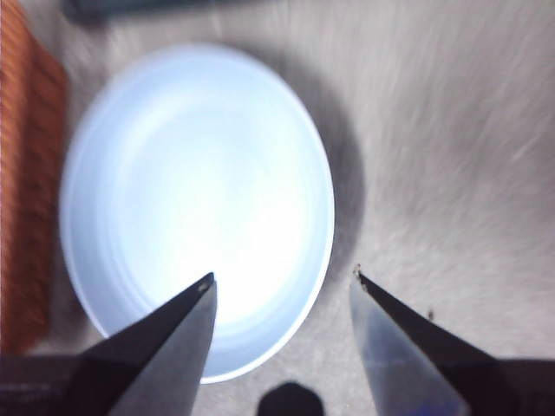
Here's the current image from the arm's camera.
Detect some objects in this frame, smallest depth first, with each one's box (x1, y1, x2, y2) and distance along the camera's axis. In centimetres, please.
1. white bowl: [61, 45, 334, 383]; 26.2 cm
2. brown woven basket: [0, 0, 66, 354]; 27.3 cm

